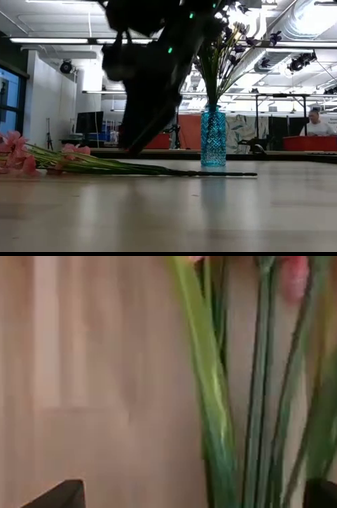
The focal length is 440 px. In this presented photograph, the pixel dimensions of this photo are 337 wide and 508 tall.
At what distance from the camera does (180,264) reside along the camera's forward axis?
0.448 ft

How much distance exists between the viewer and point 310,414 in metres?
0.131

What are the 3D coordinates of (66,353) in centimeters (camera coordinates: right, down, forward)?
(-3.3, -0.9, 14.3)

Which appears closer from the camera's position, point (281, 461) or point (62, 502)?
point (62, 502)

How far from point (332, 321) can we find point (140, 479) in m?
0.076

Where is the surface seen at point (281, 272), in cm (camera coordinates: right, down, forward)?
(3.4, -3.3, 13.8)

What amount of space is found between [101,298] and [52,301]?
0.054 ft

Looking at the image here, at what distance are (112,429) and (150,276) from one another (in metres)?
0.051

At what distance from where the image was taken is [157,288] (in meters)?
0.143

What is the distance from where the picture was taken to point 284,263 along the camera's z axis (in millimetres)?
138

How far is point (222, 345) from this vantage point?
0.137 m

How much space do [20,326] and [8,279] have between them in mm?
17

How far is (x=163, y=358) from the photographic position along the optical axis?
139 mm

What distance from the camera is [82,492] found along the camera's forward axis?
0.098 meters

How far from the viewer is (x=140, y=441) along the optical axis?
0.136 metres

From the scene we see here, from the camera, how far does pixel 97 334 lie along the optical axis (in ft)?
0.469

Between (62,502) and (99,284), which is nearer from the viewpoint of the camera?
(62,502)

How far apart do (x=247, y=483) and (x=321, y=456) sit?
2.3 cm

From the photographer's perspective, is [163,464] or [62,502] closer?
[62,502]

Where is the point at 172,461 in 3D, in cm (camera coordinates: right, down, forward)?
(0.1, 2.5, 13.4)

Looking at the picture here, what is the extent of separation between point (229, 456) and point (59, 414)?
5.6 cm
